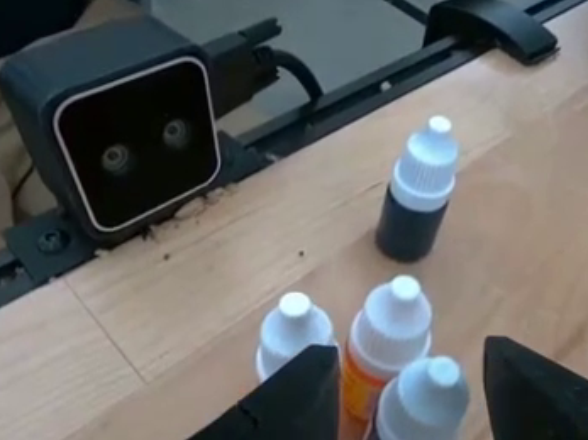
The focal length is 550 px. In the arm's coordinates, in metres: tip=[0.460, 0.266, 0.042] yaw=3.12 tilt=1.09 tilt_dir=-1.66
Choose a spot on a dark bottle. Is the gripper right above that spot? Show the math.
Dark bottle: at (419, 425)
Where the gripper would land: (413, 360)
Error right in the image ≈ 0.001 m
Error up in the image ≈ -0.012 m
Image right, in the arm's axes = (cos(yaw), sin(yaw)) = (cos(3.12), sin(3.12)) = (-1.000, 0.022)
Image up, in the arm's axes = (-sin(yaw), cos(yaw)) = (-0.022, -1.000)
Move = error right × image right + error up × image up = 0.001 × (-1.000, 0.022) + (-0.012) × (-0.022, -1.000) = (-0.001, 0.012) m
New position = tip + move = (0.460, 0.266) + (-0.001, 0.012) = (0.459, 0.278) m
Length of the move = √((-0.001)² + 0.012²) = 0.012 m
Lined up (within 0.02 m)? 0.012 < 0.02, so yes
